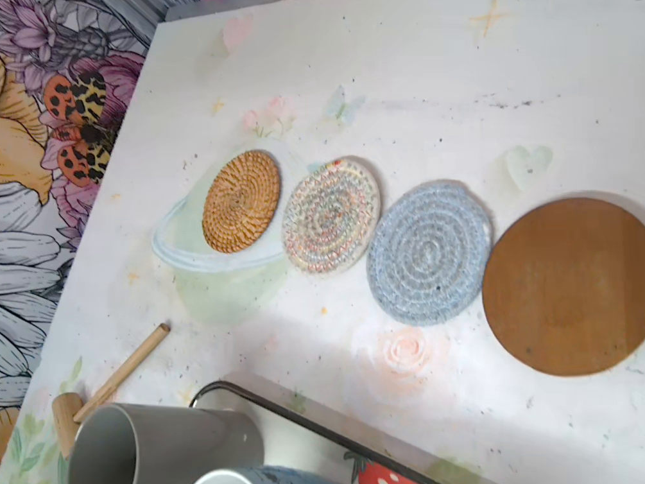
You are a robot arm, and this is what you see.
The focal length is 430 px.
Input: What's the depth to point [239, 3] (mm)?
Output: 646 mm
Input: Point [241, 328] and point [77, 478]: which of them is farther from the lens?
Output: Point [241, 328]
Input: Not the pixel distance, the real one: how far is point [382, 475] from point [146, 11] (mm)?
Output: 730 mm
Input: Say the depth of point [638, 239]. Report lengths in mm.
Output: 240 mm
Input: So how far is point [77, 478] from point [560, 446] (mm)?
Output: 336 mm
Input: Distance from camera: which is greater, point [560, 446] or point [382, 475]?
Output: Point [382, 475]
